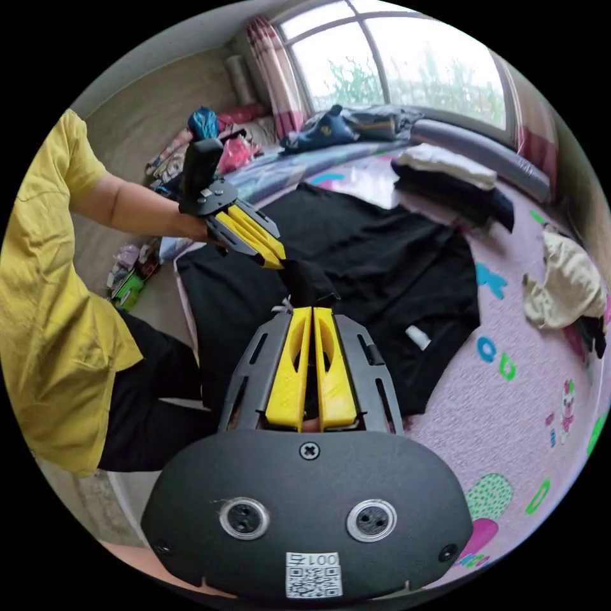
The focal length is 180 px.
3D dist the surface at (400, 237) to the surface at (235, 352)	43.6 cm
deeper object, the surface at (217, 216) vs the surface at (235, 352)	the surface at (235, 352)
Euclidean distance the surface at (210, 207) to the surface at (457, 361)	41.0 cm
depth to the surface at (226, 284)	42.3 cm
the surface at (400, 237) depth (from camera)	36.6 cm
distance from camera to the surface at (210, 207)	17.5 cm
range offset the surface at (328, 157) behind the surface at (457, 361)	50.3 cm
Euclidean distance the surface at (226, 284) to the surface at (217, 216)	26.9 cm
